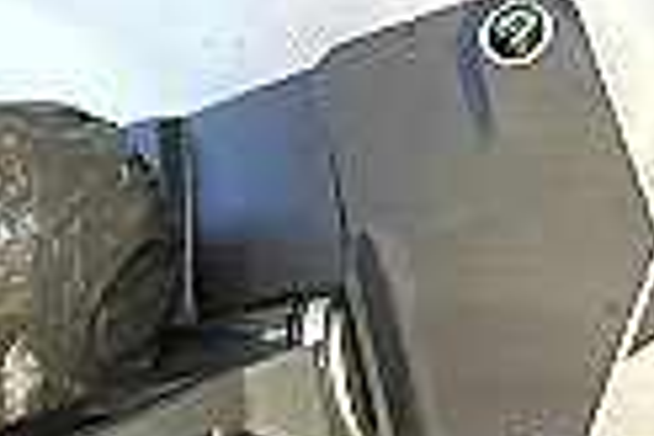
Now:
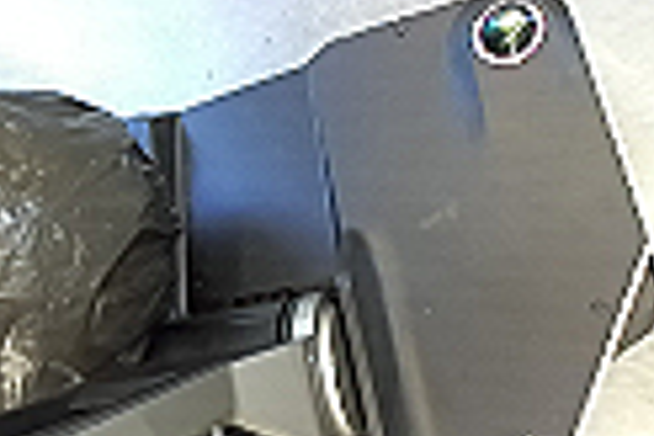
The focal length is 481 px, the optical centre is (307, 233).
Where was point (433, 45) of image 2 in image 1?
[442, 46]
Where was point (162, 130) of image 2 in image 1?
[167, 135]
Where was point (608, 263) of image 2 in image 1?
[621, 264]
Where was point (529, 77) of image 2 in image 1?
[538, 77]
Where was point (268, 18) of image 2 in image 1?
[271, 21]
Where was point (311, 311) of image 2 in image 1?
[321, 315]
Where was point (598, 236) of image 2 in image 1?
[610, 238]
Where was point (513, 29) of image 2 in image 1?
[521, 29]
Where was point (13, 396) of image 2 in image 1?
[23, 411]
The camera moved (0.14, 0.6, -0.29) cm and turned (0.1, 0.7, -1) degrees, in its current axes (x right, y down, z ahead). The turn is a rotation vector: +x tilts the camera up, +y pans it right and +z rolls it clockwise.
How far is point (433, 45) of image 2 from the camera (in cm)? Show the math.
In image 1: (442, 46)
Lens distortion: small
Corrected for the turn = (442, 46) rotated by (-0.1, -0.7, 1) degrees = (439, 50)
Disparity in x = 439 - 433 = 6 px, too small to triangulate
Depth by eye ≈ 41.5 cm
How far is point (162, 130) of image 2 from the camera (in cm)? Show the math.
In image 1: (167, 135)
Lens distortion: small
Corrected for the turn = (167, 135) rotated by (-0.1, -0.7, 1) degrees = (162, 133)
Disparity in y = 133 - 130 = 3 px, too small to triangulate
Depth by eye ≈ 56.6 cm
